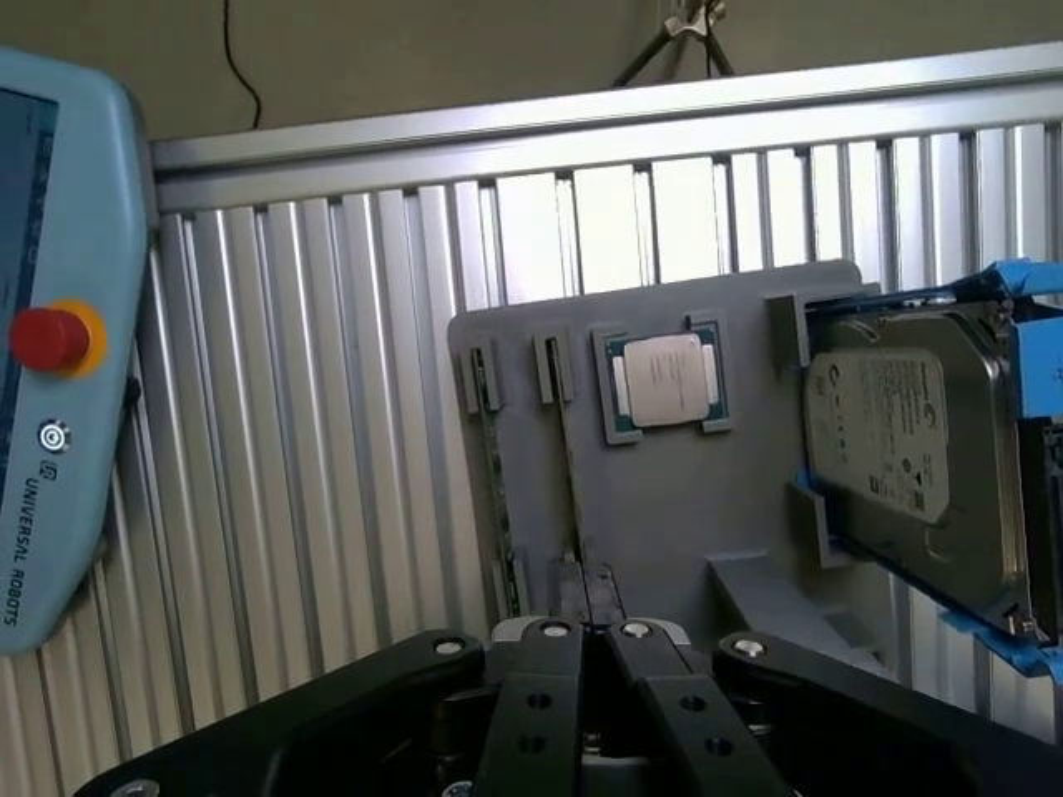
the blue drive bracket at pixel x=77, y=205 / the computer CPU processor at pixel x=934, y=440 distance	369 mm
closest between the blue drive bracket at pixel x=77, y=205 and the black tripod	The blue drive bracket
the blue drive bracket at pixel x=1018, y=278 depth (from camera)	169 mm
